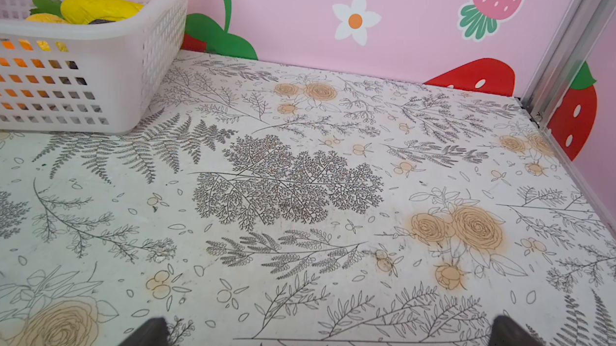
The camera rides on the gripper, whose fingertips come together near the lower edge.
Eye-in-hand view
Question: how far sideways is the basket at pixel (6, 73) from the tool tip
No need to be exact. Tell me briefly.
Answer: 23 cm left, more or less.

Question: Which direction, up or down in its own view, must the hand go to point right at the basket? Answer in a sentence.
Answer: Move up in the image.

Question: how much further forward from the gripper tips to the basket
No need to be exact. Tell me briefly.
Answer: The basket: 17 cm.

